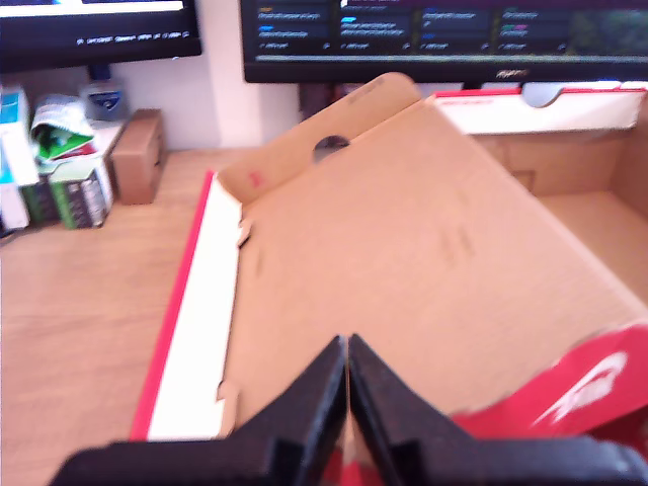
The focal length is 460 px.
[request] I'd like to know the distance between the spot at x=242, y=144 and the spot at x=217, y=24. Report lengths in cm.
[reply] Approximately 14.6 centimeters.
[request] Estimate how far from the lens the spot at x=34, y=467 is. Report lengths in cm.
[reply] It's 23.7 centimeters away.
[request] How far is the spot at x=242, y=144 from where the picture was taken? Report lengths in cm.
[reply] It's 62.1 centimeters away.
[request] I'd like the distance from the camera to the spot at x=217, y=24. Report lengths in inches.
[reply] The spot at x=217, y=24 sits about 21.1 inches away.
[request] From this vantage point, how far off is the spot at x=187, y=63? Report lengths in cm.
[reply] That's 55.6 centimeters.
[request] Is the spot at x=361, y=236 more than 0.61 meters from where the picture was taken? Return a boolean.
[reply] False
